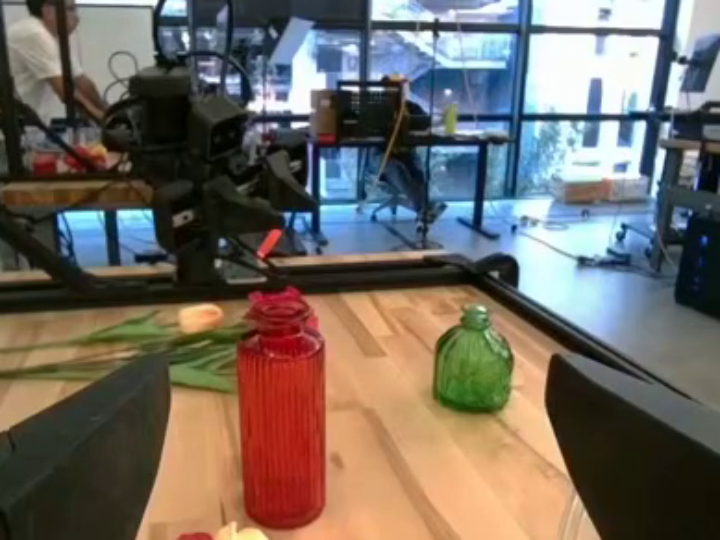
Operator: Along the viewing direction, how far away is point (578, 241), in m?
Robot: 4.482
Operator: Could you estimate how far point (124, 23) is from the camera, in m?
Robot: 3.934
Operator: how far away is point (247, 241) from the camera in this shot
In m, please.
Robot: 0.782
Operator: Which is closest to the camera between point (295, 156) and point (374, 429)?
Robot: point (374, 429)
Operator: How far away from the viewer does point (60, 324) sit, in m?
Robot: 0.653
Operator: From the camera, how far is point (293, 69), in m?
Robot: 4.214
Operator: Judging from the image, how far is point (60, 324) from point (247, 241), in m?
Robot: 0.250
